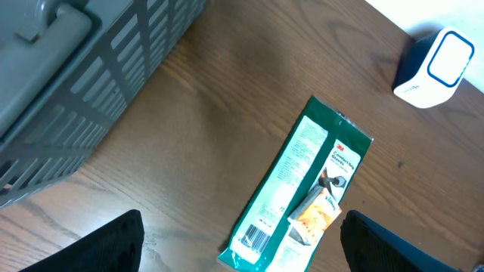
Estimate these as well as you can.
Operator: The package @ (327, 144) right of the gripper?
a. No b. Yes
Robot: b. Yes
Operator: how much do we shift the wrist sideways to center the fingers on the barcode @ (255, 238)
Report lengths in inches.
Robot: 0.7 inches right.
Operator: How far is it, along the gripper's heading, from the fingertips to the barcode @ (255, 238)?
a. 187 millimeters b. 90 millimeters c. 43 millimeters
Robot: a. 187 millimeters
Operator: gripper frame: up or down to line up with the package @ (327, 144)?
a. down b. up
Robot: a. down
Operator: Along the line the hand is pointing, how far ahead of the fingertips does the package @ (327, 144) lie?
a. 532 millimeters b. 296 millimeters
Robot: b. 296 millimeters
